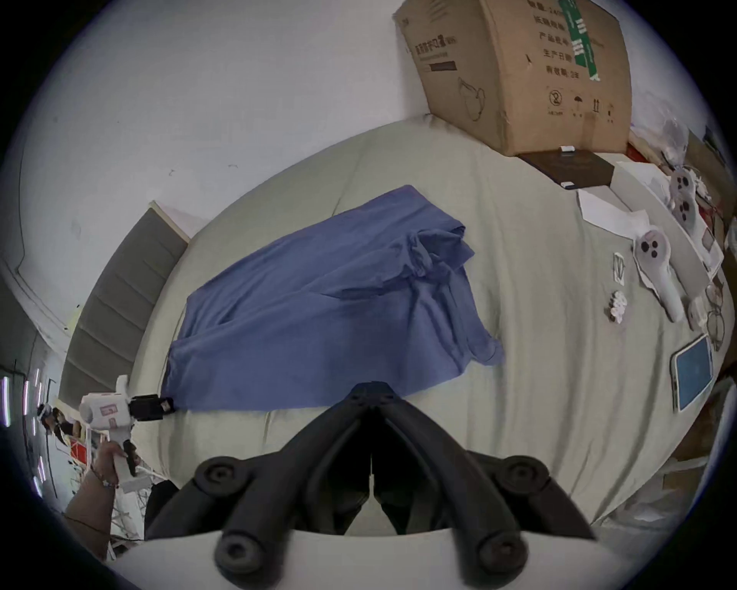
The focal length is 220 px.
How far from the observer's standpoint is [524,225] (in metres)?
0.24

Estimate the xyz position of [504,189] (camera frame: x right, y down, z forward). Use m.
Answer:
(0.229, -0.177, 0.291)

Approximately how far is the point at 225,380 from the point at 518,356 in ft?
1.27

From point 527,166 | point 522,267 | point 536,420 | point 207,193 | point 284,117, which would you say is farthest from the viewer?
point 207,193

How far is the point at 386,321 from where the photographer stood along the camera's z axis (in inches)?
9.25

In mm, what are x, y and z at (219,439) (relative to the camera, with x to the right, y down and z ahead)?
(-222, 215, 228)

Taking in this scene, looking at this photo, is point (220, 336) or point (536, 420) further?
point (220, 336)

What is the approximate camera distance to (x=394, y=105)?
678 mm

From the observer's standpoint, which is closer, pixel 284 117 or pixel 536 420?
pixel 536 420

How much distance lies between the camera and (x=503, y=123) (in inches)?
11.91

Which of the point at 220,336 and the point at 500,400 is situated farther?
the point at 220,336

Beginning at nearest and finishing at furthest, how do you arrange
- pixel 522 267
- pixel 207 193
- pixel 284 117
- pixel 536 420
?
1. pixel 536 420
2. pixel 522 267
3. pixel 284 117
4. pixel 207 193

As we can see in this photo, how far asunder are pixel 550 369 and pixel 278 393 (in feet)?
0.98

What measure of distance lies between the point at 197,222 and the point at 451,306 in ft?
4.64

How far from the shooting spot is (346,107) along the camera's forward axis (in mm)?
677

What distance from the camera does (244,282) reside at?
15.83 inches

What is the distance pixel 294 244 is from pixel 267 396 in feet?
0.90

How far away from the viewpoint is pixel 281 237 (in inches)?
17.29

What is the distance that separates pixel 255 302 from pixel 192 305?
0.30 m

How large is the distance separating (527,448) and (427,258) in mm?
222

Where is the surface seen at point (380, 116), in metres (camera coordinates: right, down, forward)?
(0.054, -0.755, 0.722)

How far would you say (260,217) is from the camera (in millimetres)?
589

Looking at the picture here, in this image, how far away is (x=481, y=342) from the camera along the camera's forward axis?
0.607ft
